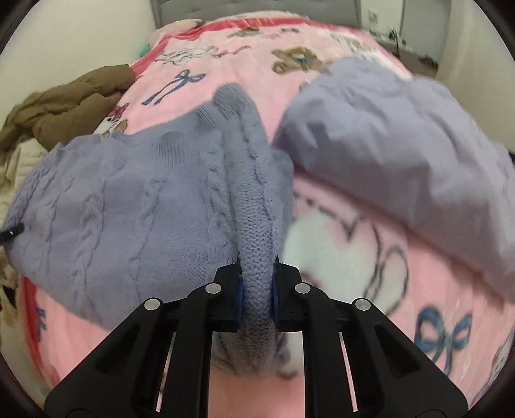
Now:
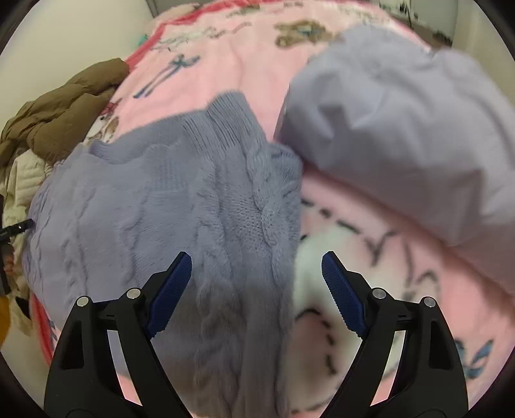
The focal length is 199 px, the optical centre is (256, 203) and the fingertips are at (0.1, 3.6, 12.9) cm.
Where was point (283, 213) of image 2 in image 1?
[279, 196]
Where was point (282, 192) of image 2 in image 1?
[279, 183]
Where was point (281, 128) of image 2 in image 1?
[279, 140]
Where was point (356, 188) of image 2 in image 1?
[332, 183]
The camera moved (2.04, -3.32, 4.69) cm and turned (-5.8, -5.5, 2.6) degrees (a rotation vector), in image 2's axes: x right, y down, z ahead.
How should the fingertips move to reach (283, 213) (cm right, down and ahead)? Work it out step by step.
Same point in image 1: (279, 196)
Lens distortion: small
Without the rotation = (279, 196) rotated by (5.8, 5.5, -2.6) degrees = (298, 174)
Disparity in y = 174 - 213 = -39 px
Pixels from centre = 174 - 203 = -29 px
Depth = (focal length * move down - pixels from centre * move ahead) / disparity = (199 * (-3.32) - (-29) * 4.69) / (-39) = (-660.68 - (-136.01)) / (-39) = -524.67 / (-39) = 13.5 cm
Right of the camera = (x - centre x) * depth / focal length = (283 - 256) * 13.5 / 199 = 1.8 cm
Down from the camera = (y - centre y) * depth / focal length = (213 - 203) * 13.5 / 199 = 0.7 cm
Offset = (right, down, depth) - fingertips = (1.8, 0.7, 13.5) - (0.1, 3.6, 12.9) = (1.7, -2.9, 0.6) cm
If I closed now, would that point be between the fingertips? no
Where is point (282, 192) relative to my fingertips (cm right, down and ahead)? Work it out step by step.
Same point in image 1: (279, 183)
Lens distortion: small
Without the rotation = (279, 183) rotated by (5.8, 5.5, -2.6) degrees = (298, 160)
Disparity in y = 160 - 192 = -32 px
Pixels from centre = 160 - 203 = -43 px
Depth = (focal length * move down - pixels from centre * move ahead) / disparity = (199 * (-3.32) - (-43) * 4.69) / (-32) = (-660.68 - (-201.67)) / (-32) = -459.01 / (-32) = 14.3 cm
Right of the camera = (x - centre x) * depth / focal length = (282 - 256) * 14.3 / 199 = 1.9 cm
Down from the camera = (y - centre y) * depth / focal length = (192 - 203) * 14.3 / 199 = -0.8 cm
Offset = (right, down, depth) - fingertips = (1.9, -0.8, 14.3) - (0.1, 3.6, 12.9) = (1.8, -4.4, 1.4) cm
If I closed now, would that point be between the fingertips? no
